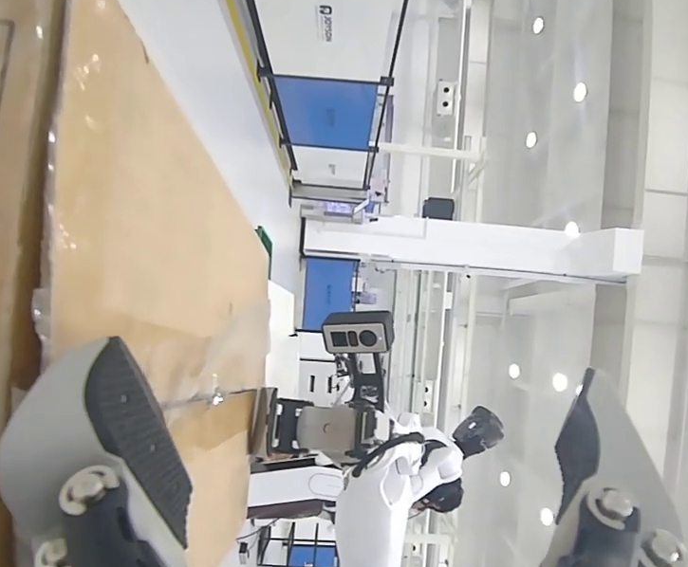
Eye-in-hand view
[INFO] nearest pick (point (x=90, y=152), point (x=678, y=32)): point (x=90, y=152)
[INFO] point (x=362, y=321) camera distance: 42.9 cm
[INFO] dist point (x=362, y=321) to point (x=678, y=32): 550.8 cm
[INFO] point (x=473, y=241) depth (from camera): 486.0 cm
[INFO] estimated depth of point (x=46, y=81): 11.0 cm
